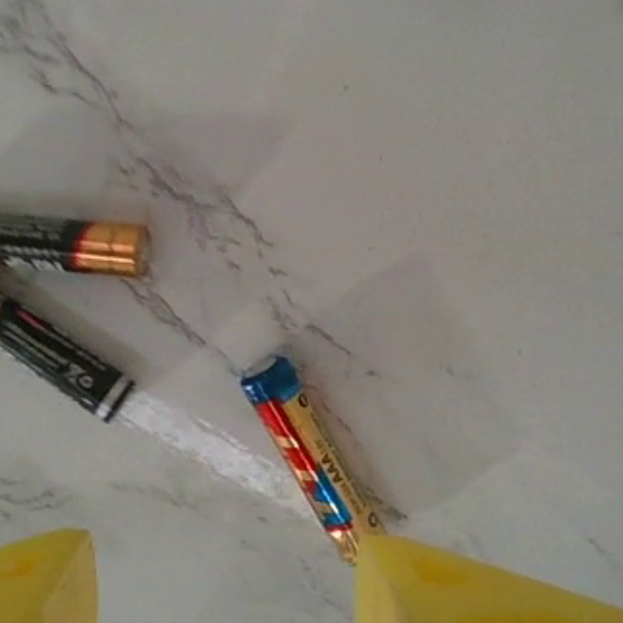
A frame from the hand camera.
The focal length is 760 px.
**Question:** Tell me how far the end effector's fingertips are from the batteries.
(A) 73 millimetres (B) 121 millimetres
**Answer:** A

